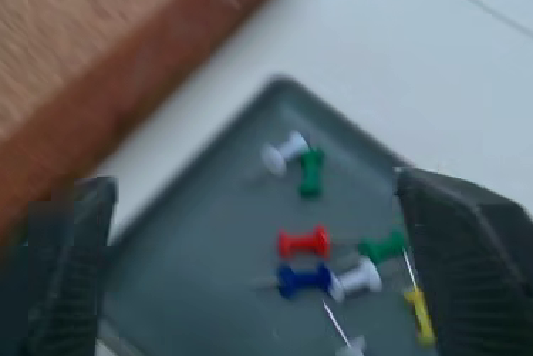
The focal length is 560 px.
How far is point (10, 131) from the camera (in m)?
0.137
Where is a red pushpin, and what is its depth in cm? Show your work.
Position in the image: (316, 242)
Opposite edges: (277, 242), (328, 241)
Size in pixels = sqrt((328 - 277)**2 + (242 - 241)**2) = 51 px
Physical size ~ 1.4 cm
Distance = focal length * physical size / size in pixels = 560 * 1.4 / 51 = 15.4 cm
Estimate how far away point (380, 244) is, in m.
0.156
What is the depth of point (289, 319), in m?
0.142
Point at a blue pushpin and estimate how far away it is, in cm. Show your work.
Position in the image: (287, 281)
Opposite edges: (253, 283), (333, 280)
Size in pixels = sqrt((333 - 253)**2 + (283 - 280)**2) = 80 px
Physical size ~ 2.2 cm
Distance = focal length * physical size / size in pixels = 560 * 2.2 / 80 = 15.4 cm
